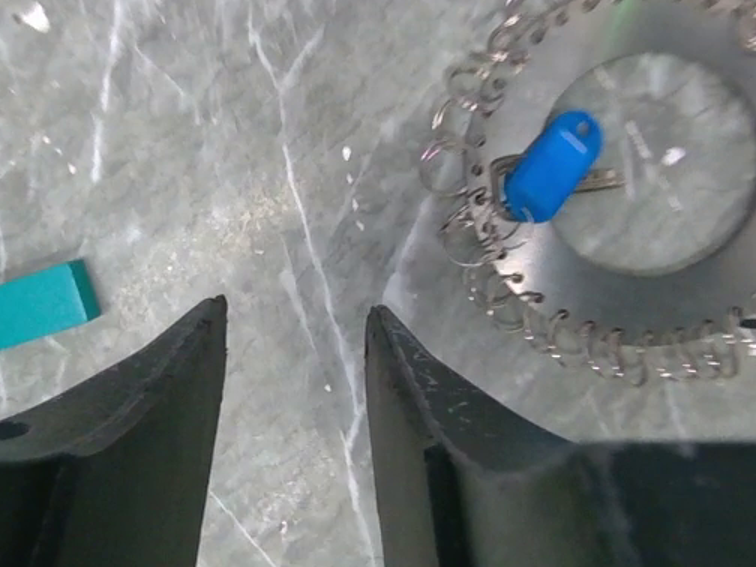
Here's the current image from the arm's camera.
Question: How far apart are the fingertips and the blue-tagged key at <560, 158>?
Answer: 14.3 cm.

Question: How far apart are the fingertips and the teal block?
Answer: The gap is 15.0 cm.

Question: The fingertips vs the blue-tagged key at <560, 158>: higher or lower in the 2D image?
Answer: The fingertips are lower in the 2D image.

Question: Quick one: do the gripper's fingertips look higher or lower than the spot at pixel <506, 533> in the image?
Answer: In the image, the gripper's fingertips appear higher than the spot at pixel <506, 533>.

